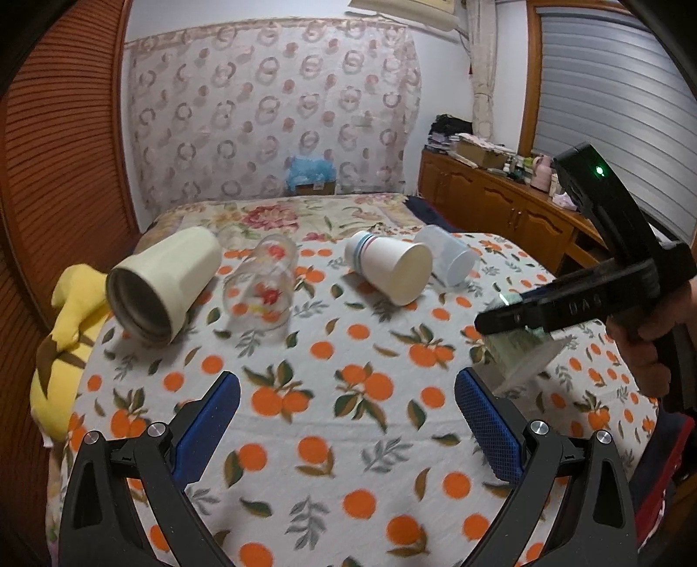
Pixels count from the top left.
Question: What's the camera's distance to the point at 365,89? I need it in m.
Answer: 1.624m.

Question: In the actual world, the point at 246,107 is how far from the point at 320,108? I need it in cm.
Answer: 56.4cm.

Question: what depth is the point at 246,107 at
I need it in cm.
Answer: 150.2cm.

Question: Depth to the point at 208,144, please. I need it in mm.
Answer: 1566mm.

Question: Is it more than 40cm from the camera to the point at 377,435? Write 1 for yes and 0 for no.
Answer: 0

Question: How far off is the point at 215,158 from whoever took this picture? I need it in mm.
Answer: 1660mm.

